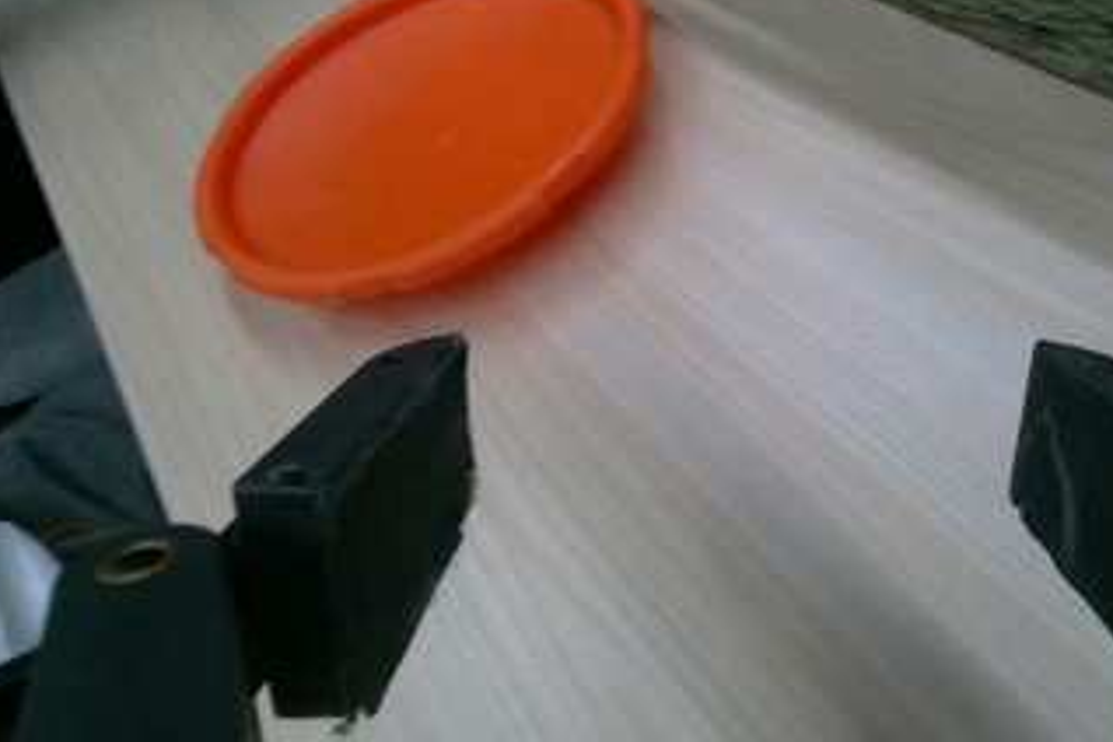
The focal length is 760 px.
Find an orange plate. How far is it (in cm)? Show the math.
Position in the image: (407, 138)
Edges: (205, 236), (646, 16)
Size in the image = √((646 − 205)² + (236 − 16)²) = 493 px
True size ≈ 14.7 cm
Distance = focal length × true size / size in the image = 760 × 14.7 / 493 = 22.7 cm
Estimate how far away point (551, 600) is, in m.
0.163
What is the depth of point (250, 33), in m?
0.333
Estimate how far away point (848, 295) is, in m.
0.179
